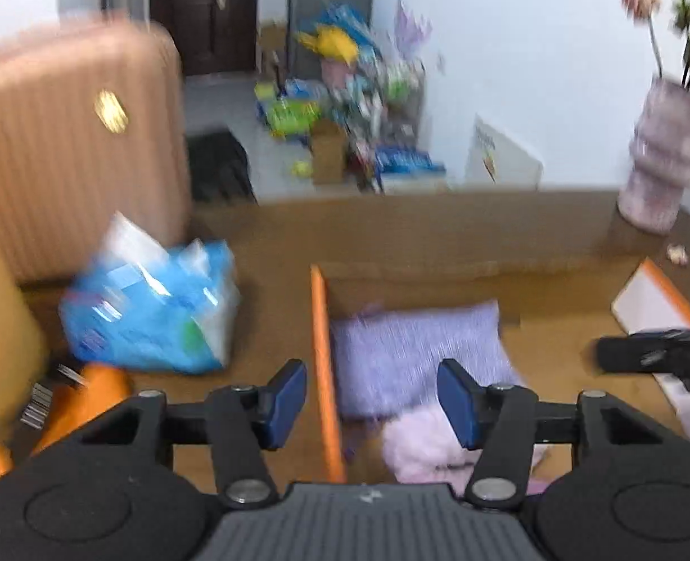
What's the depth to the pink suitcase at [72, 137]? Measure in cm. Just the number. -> 29.1
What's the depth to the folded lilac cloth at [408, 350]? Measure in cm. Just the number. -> 30.4
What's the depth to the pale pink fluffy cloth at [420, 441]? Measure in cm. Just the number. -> 22.2
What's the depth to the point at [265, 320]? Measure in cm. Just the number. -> 36.8
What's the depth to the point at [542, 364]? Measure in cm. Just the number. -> 33.1
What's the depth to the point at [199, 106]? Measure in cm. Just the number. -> 330.1
